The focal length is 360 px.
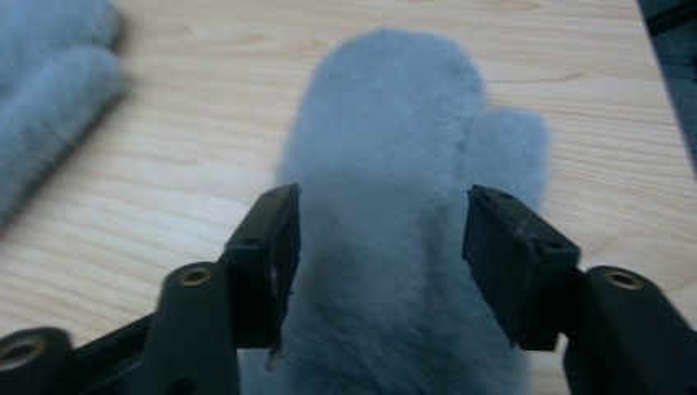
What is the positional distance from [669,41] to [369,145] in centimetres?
129.1

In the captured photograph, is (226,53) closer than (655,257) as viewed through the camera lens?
No

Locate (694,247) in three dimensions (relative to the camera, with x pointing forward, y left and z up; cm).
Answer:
(14.4, -14.1, -2.0)

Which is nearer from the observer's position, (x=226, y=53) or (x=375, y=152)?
(x=375, y=152)

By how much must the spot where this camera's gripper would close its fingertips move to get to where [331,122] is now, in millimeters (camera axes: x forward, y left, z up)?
(26, 15, 37)

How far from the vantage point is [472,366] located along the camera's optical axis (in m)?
0.09

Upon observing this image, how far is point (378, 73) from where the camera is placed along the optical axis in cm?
15.0

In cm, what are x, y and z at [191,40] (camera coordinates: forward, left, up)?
(21.6, 9.5, 9.6)

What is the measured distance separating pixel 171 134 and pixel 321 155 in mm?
95

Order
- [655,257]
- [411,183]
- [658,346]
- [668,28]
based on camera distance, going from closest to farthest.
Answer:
[658,346]
[411,183]
[655,257]
[668,28]

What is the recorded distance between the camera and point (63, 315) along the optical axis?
0.444 ft

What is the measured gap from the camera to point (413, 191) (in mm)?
112

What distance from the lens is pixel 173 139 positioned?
6.99 inches

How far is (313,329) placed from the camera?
9.4cm

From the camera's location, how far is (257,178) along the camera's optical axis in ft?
0.54

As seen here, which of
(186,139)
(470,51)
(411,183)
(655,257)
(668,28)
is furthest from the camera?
(668,28)

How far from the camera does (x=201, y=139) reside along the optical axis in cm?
17.7

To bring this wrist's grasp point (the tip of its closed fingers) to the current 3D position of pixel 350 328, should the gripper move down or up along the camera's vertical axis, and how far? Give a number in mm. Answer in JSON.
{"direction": "down", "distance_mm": 26}

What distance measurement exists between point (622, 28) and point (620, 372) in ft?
0.80

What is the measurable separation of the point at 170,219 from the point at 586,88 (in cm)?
21.9

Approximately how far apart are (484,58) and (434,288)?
0.16 meters

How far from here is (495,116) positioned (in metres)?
0.13

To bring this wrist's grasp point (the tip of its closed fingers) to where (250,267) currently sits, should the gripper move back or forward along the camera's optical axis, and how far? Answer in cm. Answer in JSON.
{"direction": "back", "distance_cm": 4.5}

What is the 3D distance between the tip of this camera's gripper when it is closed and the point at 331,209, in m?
0.01

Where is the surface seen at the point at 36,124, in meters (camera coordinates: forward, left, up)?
(0.153, 0.134, 0.032)
